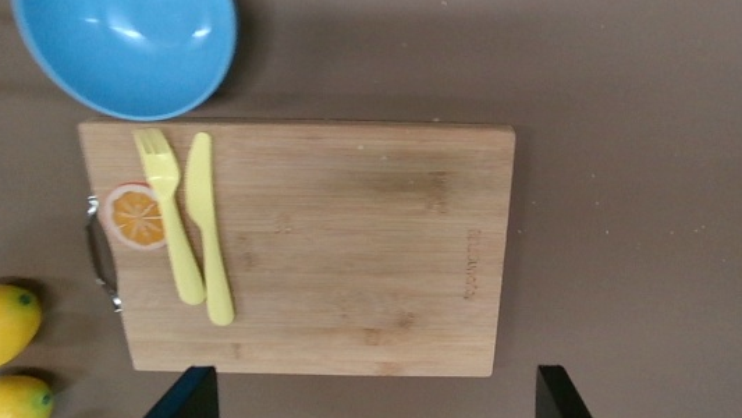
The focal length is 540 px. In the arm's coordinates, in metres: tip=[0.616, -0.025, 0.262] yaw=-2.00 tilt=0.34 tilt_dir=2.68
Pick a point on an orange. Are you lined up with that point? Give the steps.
Orange: pixel (134, 222)
Going straight down, the gripper lands at: (400, 107)
Offset right in the image ≈ -0.214 m
Offset up in the image ≈ -0.083 m
Image right, in the arm's axes = (cos(yaw), sin(yaw)) = (cos(-2.00), sin(-2.00)) = (-0.416, -0.909)
Image up, in the arm's axes = (-sin(yaw), cos(yaw)) = (0.909, -0.416)
Move = offset right × image right + offset up × image up = -0.214 × (-0.416, -0.909) + (-0.083) × (0.909, -0.416) = (0.014, 0.229) m
New position = tip + move = (0.616, -0.025) + (0.014, 0.229) = (0.630, 0.204) m
Length of the move = √(0.014² + 0.229²) = 0.229 m
Lined up (within 0.02 m)? 0.229 ≥ 0.02, so no
